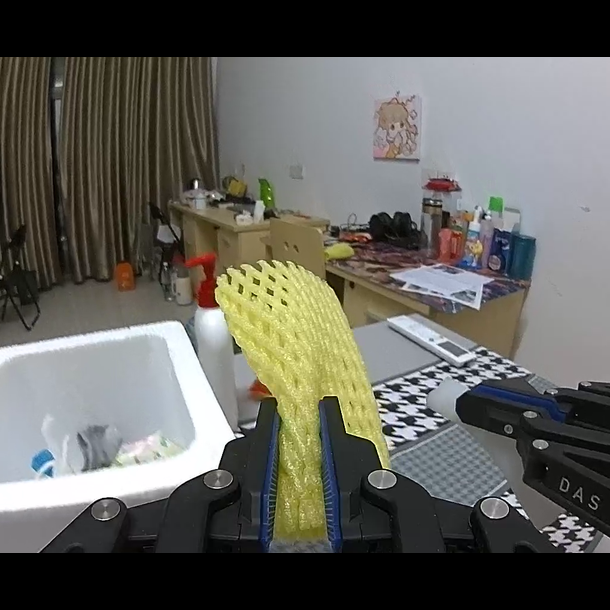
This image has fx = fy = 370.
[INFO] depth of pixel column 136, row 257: 11 ft
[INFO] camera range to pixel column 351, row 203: 6 ft
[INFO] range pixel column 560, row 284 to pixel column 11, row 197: 14 ft
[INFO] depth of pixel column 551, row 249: 3 ft
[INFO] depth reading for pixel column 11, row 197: 9 ft
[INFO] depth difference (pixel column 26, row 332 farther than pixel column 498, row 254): 3 ft
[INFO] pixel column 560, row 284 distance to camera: 3 ft
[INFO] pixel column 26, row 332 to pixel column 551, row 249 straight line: 10 ft
